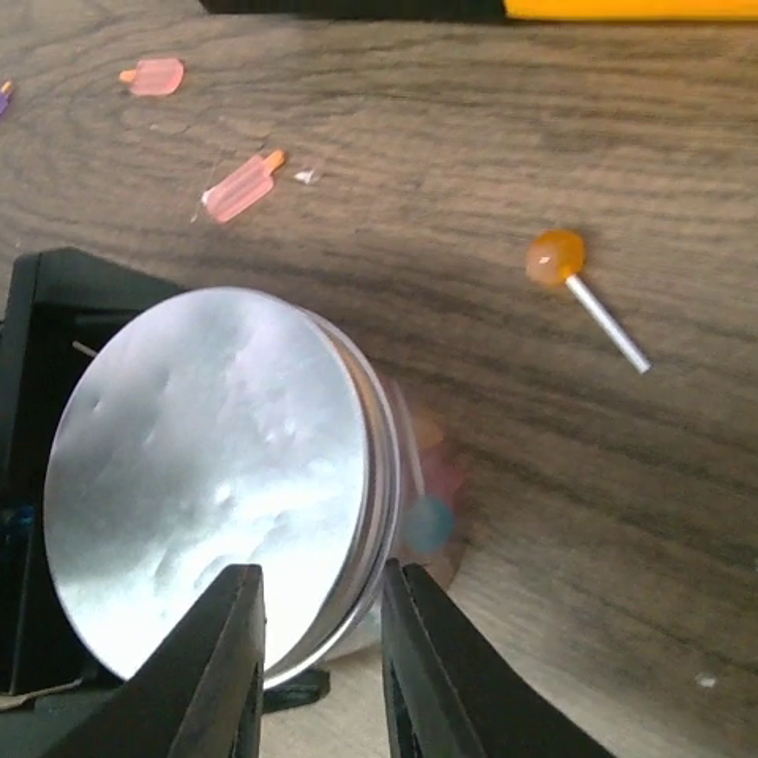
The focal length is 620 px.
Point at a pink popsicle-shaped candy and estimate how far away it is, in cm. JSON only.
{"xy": [248, 182], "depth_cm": 23.0}
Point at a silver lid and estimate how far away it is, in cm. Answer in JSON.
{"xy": [210, 450], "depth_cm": 12.4}
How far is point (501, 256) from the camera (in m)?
0.18
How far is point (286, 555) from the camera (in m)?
0.11
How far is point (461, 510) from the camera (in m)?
0.17
